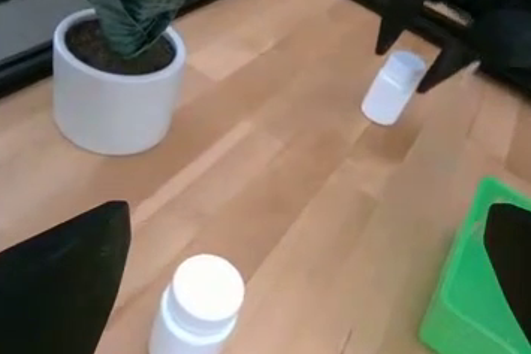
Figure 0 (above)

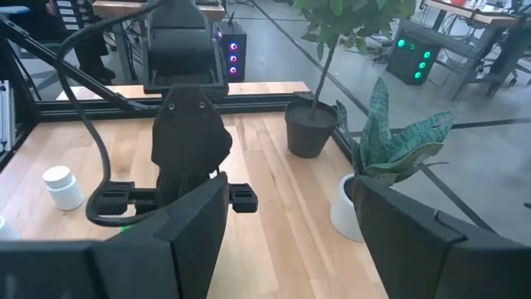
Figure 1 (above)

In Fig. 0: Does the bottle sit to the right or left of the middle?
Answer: right
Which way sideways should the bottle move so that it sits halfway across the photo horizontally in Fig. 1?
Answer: right
